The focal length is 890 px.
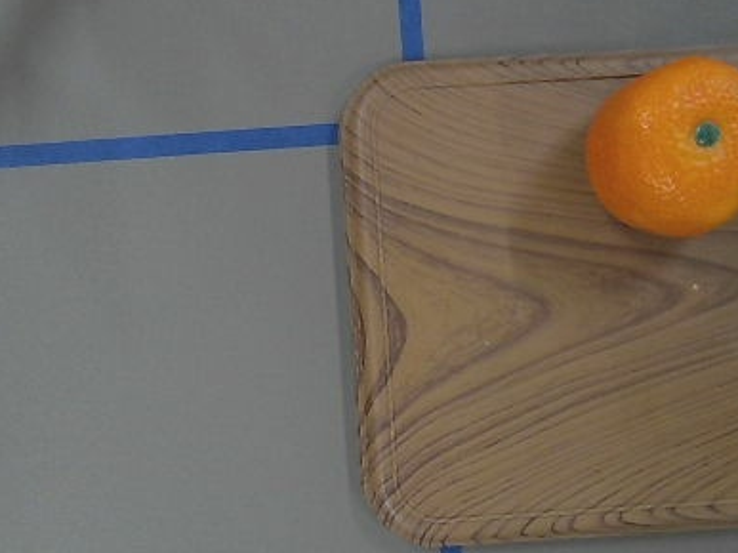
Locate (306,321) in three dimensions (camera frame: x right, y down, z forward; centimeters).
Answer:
(-2.9, 2.0, 40.2)

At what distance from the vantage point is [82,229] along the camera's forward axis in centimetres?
39.7

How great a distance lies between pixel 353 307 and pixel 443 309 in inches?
1.57

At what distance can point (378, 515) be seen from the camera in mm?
393

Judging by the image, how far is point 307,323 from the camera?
15.83 inches

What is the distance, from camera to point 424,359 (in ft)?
1.30

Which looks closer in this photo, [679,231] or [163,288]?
[679,231]

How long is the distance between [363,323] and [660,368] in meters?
0.13

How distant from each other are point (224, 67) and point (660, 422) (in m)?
0.25

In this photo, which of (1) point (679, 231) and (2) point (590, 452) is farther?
(2) point (590, 452)

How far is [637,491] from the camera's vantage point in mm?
401

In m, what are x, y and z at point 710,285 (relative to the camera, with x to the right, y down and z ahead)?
(0.152, 0.004, 0.411)

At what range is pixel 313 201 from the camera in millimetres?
408

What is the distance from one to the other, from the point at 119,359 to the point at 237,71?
14.3 cm

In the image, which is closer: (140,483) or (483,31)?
(140,483)

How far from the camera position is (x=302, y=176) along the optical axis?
16.07 inches

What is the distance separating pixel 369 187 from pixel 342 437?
11.3 centimetres

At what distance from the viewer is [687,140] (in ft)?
1.17

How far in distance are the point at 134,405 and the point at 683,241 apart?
258 mm

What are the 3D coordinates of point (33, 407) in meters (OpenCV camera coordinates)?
(-0.151, 0.059, 0.388)

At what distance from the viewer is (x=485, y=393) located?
0.40 meters
